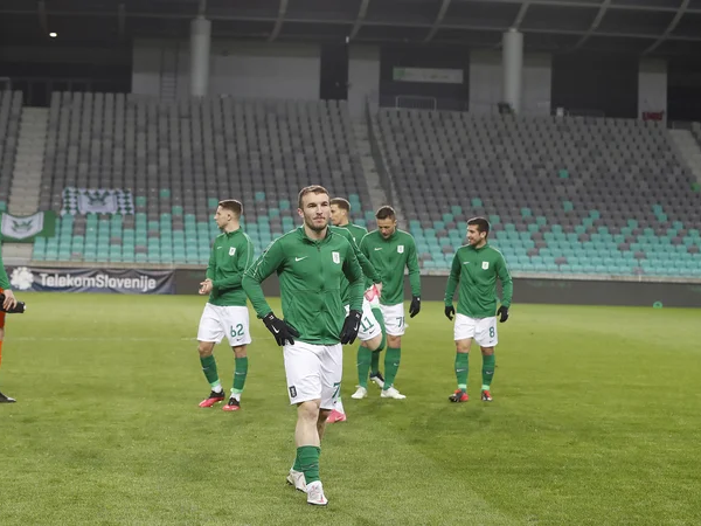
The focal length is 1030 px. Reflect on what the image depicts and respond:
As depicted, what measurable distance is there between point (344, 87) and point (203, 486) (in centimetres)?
3782

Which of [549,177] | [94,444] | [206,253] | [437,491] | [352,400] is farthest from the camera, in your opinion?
[549,177]

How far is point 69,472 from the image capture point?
22.8 ft

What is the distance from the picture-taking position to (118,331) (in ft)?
60.3

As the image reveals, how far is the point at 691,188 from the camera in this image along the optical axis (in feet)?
130

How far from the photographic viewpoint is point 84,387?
1130cm

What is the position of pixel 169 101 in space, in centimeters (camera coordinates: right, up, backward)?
(-711, 638, -4059)

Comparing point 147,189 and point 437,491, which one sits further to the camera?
point 147,189

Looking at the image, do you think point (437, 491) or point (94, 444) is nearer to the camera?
point (437, 491)

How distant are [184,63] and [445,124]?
1096cm

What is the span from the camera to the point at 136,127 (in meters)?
39.2

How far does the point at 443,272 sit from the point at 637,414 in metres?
22.2

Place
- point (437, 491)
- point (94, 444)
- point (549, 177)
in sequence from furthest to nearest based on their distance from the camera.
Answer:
point (549, 177) → point (94, 444) → point (437, 491)

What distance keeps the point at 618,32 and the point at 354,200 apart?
42.2ft

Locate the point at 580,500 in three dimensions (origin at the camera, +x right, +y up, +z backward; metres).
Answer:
(1.45, -1.50, -6.57)

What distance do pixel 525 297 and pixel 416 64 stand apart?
14.8m

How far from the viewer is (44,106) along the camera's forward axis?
42173mm

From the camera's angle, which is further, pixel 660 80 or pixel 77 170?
pixel 660 80

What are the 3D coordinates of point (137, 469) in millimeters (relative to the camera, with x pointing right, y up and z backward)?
(-1480, -1432, -7149)

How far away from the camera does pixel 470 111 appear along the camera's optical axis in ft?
142

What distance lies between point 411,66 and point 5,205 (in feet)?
58.5

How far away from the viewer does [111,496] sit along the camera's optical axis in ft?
20.8

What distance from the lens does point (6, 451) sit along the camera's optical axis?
24.9ft
